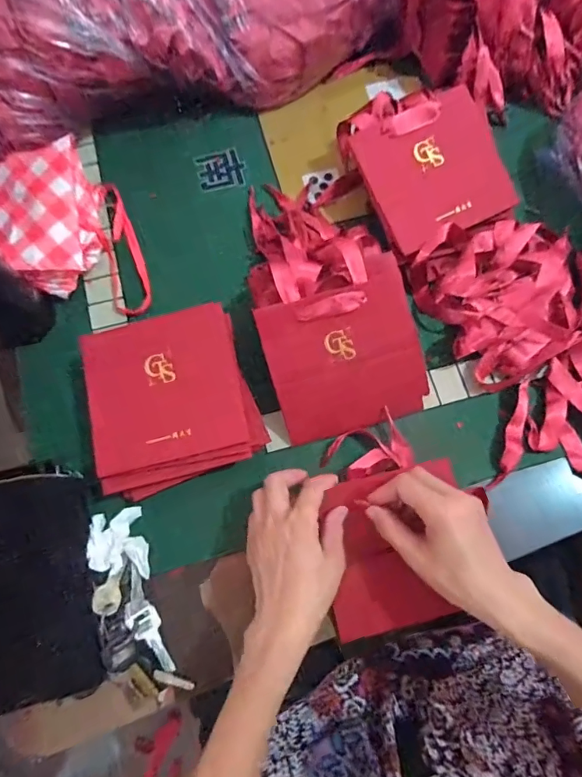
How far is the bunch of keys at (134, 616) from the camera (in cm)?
40.9
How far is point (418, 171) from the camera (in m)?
0.471
